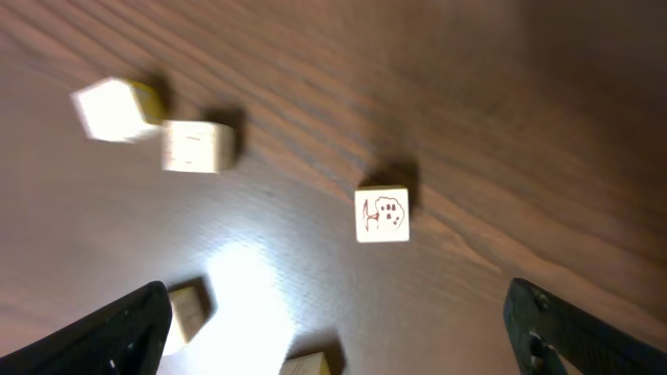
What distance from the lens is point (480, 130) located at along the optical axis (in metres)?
0.219

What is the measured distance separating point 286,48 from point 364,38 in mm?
52

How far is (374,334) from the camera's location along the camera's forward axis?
235 millimetres

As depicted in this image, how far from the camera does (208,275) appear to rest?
24.0 cm

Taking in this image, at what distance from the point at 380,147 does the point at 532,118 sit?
99mm

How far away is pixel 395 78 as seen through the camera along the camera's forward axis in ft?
0.724

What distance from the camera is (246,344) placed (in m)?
0.242

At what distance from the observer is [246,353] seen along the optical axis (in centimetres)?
24.3

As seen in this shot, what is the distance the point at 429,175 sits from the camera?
0.224 metres

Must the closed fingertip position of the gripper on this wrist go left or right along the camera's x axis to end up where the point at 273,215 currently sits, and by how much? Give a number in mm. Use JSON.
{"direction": "left", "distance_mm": 39}

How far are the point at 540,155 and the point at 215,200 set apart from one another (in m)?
0.219

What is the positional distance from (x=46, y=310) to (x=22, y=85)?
0.547ft

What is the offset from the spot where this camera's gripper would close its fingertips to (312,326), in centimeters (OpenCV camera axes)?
(-1.3, 6.4, 14.3)

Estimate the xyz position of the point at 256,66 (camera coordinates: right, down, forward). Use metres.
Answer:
(-0.049, -0.081, 0.227)

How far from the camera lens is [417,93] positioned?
0.724ft

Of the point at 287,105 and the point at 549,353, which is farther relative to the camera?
the point at 287,105

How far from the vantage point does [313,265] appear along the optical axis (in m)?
0.234

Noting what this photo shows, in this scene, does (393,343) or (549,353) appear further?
(393,343)

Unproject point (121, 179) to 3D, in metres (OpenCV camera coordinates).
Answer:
(-0.149, -0.005, 0.240)

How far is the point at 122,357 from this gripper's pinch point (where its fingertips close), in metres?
0.052

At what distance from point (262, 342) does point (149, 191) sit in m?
0.134

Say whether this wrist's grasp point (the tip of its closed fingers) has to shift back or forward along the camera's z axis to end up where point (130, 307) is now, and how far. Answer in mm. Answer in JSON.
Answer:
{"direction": "back", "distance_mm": 17}

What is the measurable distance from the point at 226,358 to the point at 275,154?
15.3 cm

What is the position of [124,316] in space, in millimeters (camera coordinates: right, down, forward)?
(-47, 29, 76)

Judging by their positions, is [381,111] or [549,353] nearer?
[549,353]
